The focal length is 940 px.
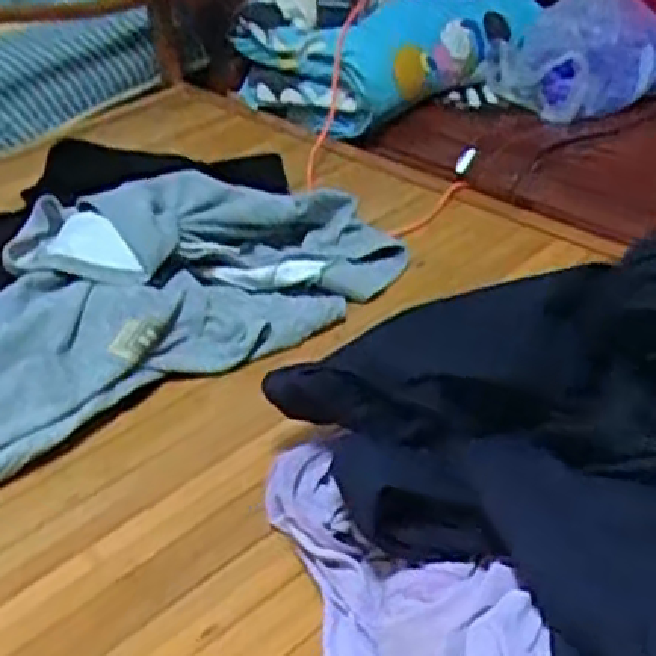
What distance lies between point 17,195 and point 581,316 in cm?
71.5

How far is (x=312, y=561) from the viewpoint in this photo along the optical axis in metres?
0.68

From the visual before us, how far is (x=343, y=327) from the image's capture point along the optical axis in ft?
3.03

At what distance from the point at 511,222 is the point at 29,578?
24.88 inches

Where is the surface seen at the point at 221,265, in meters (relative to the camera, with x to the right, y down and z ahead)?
(-0.106, -0.062, 0.948)

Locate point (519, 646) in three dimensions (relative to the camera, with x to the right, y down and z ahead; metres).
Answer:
(0.114, 0.190, 0.549)

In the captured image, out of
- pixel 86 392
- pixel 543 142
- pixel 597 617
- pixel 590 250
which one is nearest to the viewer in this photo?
pixel 597 617

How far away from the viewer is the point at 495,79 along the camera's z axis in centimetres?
130.1

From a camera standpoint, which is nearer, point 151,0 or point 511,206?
point 511,206

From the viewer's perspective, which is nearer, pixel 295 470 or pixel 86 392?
pixel 295 470

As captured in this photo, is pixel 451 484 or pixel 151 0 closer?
pixel 451 484

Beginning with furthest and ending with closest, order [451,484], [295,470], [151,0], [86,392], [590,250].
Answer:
[151,0], [590,250], [86,392], [295,470], [451,484]

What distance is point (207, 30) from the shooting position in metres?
1.38

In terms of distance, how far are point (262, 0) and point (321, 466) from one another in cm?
78.5

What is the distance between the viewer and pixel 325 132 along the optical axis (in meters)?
1.25

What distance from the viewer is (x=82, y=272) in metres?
0.88

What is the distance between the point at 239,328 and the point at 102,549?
25.7 cm

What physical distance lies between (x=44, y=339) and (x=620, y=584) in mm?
528

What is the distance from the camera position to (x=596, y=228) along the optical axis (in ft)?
3.44

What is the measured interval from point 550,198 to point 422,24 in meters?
0.32

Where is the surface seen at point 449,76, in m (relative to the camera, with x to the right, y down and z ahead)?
(0.168, -0.345, 1.300)

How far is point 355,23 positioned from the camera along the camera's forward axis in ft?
4.09

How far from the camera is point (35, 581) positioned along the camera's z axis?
715mm
